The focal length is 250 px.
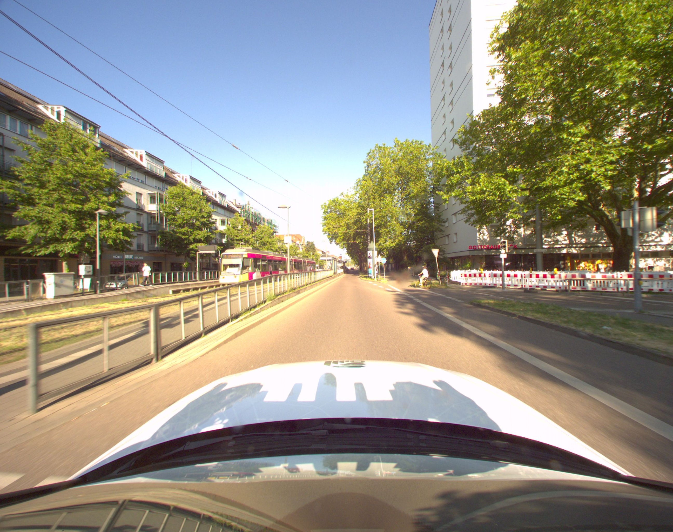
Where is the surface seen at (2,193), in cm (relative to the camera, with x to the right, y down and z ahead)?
(-2411, -499, 1794)

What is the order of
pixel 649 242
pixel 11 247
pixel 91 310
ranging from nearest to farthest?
pixel 91 310 → pixel 11 247 → pixel 649 242

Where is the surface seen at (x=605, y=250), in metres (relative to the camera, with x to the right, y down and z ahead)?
(28.76, -1.51, 27.39)

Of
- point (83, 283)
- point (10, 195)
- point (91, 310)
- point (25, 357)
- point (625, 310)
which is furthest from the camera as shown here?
point (10, 195)

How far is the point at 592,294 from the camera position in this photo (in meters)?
13.5

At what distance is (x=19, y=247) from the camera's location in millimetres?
21638

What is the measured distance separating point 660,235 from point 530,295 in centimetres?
2992

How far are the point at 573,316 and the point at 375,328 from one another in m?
5.72

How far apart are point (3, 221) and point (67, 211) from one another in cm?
781

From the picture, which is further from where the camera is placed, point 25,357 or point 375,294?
point 375,294

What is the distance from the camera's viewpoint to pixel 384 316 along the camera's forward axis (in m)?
8.44

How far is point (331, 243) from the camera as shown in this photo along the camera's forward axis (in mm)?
71554

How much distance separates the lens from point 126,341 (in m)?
5.50

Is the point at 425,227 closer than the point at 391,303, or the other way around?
the point at 391,303

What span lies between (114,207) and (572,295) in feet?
115

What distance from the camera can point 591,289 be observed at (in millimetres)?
13988

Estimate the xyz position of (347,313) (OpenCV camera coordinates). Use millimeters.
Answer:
(208, 1731, 9063)

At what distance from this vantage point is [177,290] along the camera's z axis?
55.6 ft

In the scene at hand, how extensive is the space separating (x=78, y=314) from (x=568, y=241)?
41445mm

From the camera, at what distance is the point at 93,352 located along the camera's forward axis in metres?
4.86

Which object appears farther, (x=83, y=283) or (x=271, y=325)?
(x=83, y=283)

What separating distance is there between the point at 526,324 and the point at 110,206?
30852 mm

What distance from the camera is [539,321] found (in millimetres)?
6677
